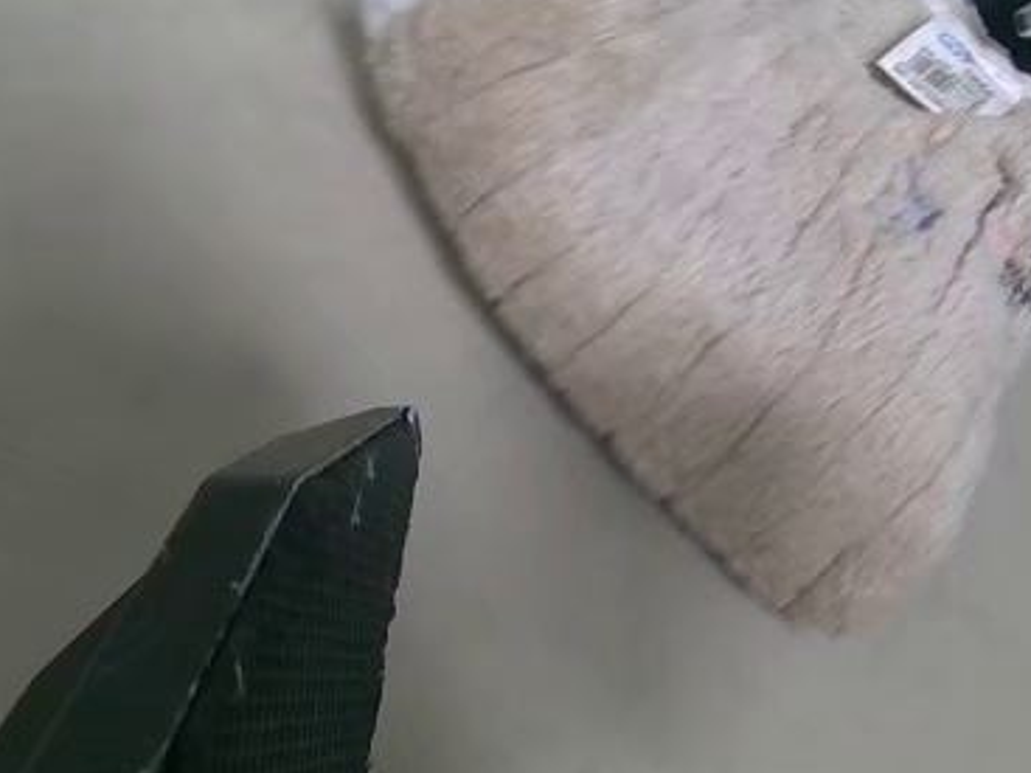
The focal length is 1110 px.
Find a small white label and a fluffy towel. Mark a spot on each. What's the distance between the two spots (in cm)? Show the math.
Small white label: pixel (931, 63), depth: about 21.0 cm
Fluffy towel: pixel (782, 274), depth: about 17.0 cm
Gap in the image plane: about 5.4 cm
Depth gap = 21.0 - 17.0 = 4.0 cm
Total distance = sqrt(gap in the image plane^2 + depth gap^2) = sqrt(5.4^2 + 4.0^2) = 6.7 cm
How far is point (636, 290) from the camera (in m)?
0.16
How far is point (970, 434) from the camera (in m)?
0.17
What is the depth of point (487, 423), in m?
0.15
